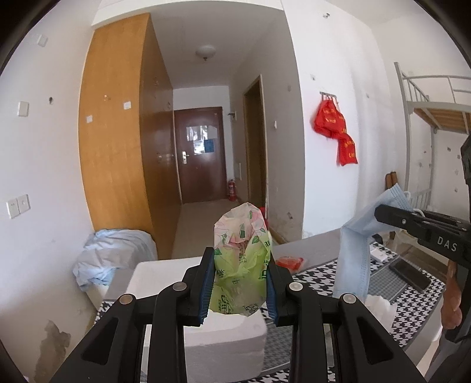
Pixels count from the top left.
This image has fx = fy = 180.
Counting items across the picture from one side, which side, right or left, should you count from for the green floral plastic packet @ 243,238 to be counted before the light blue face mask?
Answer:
left
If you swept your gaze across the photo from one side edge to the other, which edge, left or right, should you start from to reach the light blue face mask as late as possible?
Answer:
left
